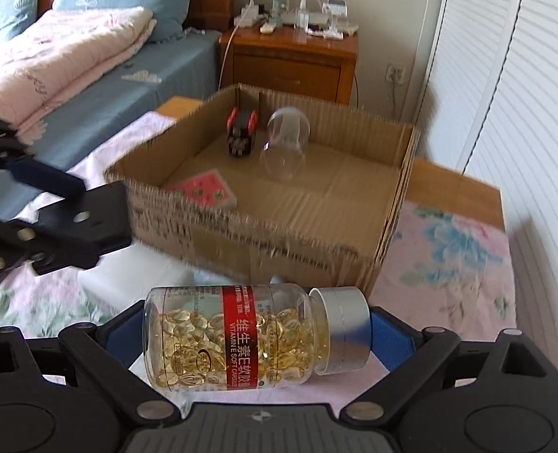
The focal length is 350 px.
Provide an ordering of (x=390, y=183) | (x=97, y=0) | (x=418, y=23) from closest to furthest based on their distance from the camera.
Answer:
(x=390, y=183)
(x=97, y=0)
(x=418, y=23)

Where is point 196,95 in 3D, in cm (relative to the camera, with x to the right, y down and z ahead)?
(-26.3, -42.4, 107.0)

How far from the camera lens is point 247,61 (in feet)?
3.732

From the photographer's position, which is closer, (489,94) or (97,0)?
(489,94)

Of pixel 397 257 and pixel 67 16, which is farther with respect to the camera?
pixel 67 16

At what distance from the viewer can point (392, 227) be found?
0.263m

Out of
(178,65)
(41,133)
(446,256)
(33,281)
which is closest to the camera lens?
(33,281)

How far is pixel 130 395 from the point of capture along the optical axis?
0.189ft

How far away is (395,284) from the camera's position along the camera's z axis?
320mm

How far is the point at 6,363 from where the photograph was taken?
0.212ft

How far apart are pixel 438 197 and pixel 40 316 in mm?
464

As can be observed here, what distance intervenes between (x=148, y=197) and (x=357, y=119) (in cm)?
27.2

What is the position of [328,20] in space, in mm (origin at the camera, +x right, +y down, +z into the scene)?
(201, -800, 1210)

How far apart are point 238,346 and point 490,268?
12.95 inches

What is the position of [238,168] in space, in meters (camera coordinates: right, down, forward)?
(-0.048, -0.068, 0.409)

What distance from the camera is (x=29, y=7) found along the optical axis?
45.55 inches

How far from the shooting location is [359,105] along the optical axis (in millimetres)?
1582

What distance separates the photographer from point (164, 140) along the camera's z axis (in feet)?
1.178

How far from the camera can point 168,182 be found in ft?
1.254

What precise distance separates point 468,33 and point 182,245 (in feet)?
3.479

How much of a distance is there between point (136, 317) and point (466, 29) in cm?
118.8

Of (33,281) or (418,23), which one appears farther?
(418,23)

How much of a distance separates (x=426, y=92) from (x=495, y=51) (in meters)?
0.716
